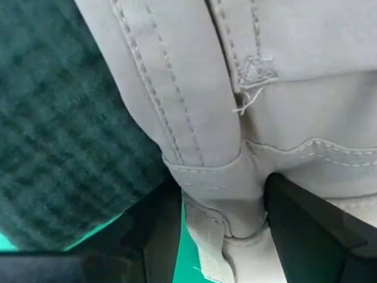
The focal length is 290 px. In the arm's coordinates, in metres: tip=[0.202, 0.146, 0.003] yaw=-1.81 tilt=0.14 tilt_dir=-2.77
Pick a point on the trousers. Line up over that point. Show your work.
Trousers: pixel (335, 77)
Spot straight below the gripper: (227, 191)
Offset right in the picture ≈ 0.028 m
Offset up in the picture ≈ 0.044 m
Picture right, in the arm's axes = (cos(yaw), sin(yaw)) = (cos(-1.81), sin(-1.81)) = (-0.237, -0.972)
Picture up, in the arm's axes = (-sin(yaw), cos(yaw)) = (0.972, -0.237)
Move = offset right · picture right + offset up · picture up = 0.028 · (-0.237, -0.972) + 0.044 · (0.972, -0.237) = (0.036, -0.038) m
New position = tip + move = (0.202, 0.146) + (0.036, -0.038) = (0.238, 0.108) m
Distance to move = √(0.036² + (-0.038)²) = 0.052 m
Lined up before the move (within 0.02 m)? 0.052 ≥ 0.02, so no
